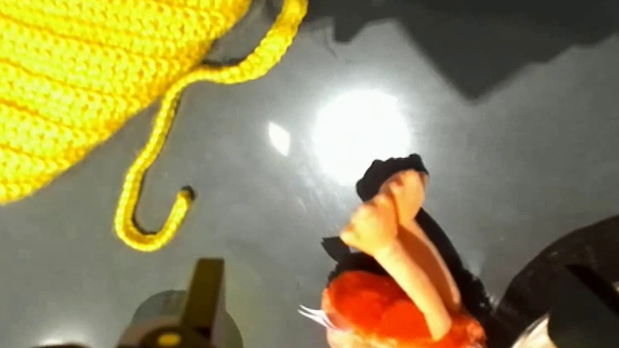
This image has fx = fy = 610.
(1) The point at 425,158 or the point at 98,297: which one is nearer the camera?
Solution: The point at 425,158.
(2) Tell me how far into the scene the point at 56,239 sits, measured from the camera.
Solution: 15.3 in.
(3) camera to the point at 515,64 longer than camera to the point at 96,246? Return a boolean.
Solution: False
